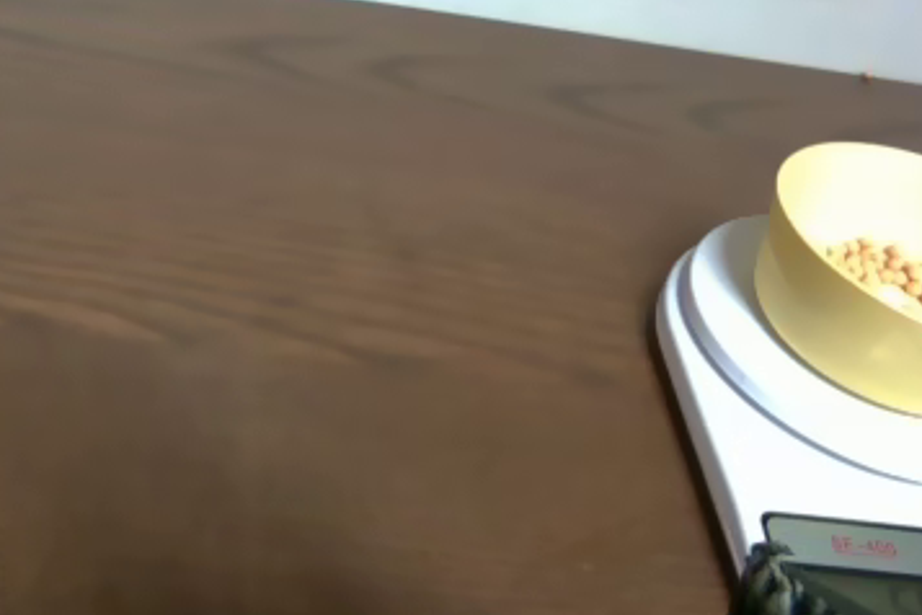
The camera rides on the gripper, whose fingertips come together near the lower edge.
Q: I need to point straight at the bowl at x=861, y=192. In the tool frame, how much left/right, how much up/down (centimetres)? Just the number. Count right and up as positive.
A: (21, -3)
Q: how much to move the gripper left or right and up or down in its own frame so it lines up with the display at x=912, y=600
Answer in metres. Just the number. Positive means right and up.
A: (0.18, -0.12)
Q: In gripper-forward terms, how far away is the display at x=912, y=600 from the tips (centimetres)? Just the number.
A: 12
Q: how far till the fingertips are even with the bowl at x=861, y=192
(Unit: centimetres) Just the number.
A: 26
